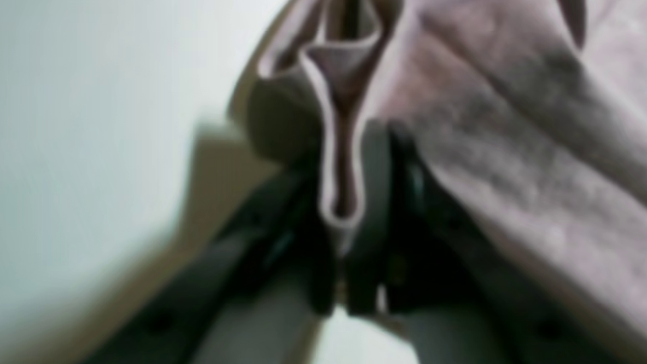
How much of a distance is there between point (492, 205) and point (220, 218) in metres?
0.072

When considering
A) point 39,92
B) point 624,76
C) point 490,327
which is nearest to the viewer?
point 490,327

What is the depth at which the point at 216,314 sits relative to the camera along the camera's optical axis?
2.56 inches

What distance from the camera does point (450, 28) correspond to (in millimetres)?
124

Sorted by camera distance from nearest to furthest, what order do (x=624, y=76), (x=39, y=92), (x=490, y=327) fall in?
(x=490, y=327)
(x=39, y=92)
(x=624, y=76)

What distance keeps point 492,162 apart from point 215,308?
88 mm

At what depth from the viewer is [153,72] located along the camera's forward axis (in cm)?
11.3

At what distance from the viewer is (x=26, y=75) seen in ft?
0.347

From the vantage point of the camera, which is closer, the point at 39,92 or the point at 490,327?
the point at 490,327

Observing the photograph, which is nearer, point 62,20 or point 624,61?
point 62,20

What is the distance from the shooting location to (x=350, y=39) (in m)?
0.118

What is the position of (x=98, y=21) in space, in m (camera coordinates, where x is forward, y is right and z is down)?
(0.110, -0.052, -0.037)

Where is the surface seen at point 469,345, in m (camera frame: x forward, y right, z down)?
(0.070, 0.023, 0.025)

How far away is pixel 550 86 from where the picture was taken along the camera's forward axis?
0.125 m

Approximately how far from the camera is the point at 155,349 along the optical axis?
0.059 m

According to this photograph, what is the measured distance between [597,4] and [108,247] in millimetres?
153

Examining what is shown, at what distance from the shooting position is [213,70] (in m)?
0.116

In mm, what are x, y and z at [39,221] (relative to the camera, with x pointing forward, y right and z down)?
(106, -62, 9)

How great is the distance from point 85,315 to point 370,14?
0.098 metres

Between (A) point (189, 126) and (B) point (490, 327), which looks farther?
(A) point (189, 126)

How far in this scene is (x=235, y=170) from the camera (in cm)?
11.7

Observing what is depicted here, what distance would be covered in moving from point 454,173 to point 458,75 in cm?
2.7

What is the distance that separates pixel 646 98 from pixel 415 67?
0.272 feet
